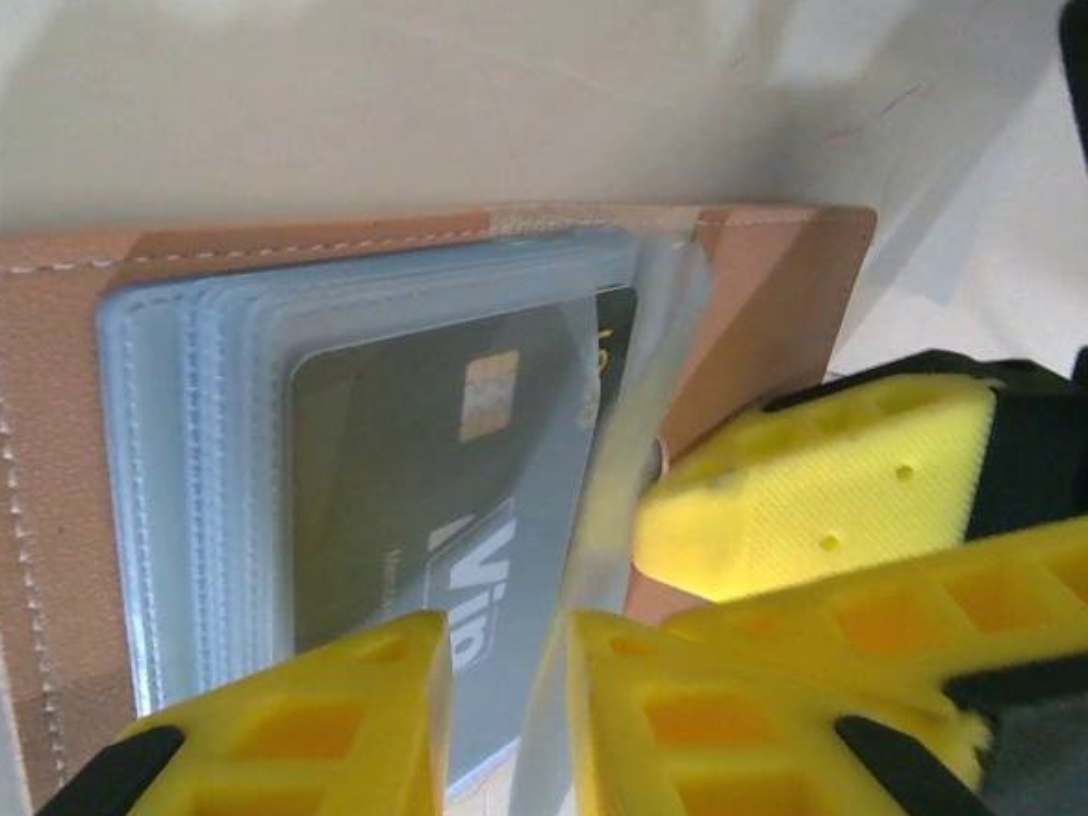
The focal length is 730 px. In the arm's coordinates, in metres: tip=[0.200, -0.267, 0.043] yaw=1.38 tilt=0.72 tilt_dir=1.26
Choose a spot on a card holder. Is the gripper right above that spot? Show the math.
Card holder: pixel (32, 488)
Where the gripper would land: (450, 594)
Gap right in the image ~ -0.040 m
Gap up in the image ~ 0.034 m
Image right, in the arm's axes = (cos(yaw), sin(yaw)) = (cos(1.38), sin(1.38)) = (0.190, 0.982)
Image up, in the arm's axes = (-sin(yaw), cos(yaw)) = (-0.982, 0.190)
Move = gap right * image right + gap up * image up = -0.040 * (0.190, 0.982) + 0.034 * (-0.982, 0.190) = (-0.041, -0.033) m
Goal = tip + move = (0.200, -0.267) + (-0.041, -0.033) = (0.159, -0.300) m
Length of the move = sqrt((-0.041)**2 + (-0.033)**2) = 0.053 m
Lined up (within 0.02 m)? 0.053 >= 0.02, so no
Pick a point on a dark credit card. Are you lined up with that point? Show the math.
Dark credit card: pixel (403, 488)
Where the gripper would land: (450, 594)
Gap right in the image ~ -0.006 m
Gap up in the image ~ 0.021 m
Image right, in the arm's axes = (cos(yaw), sin(yaw)) = (cos(1.38), sin(1.38)) = (0.190, 0.982)
Image up, in the arm's axes = (-sin(yaw), cos(yaw)) = (-0.982, 0.190)
Move = gap right * image right + gap up * image up = -0.006 * (0.190, 0.982) + 0.021 * (-0.982, 0.190) = (-0.022, -0.002) m
Goal = tip + move = (0.200, -0.267) + (-0.022, -0.002) = (0.178, -0.269) m
Length of the move = sqrt((-0.022)**2 + (-0.002)**2) = 0.022 m
Lined up (within 0.02 m)? 0.022 >= 0.02, so no
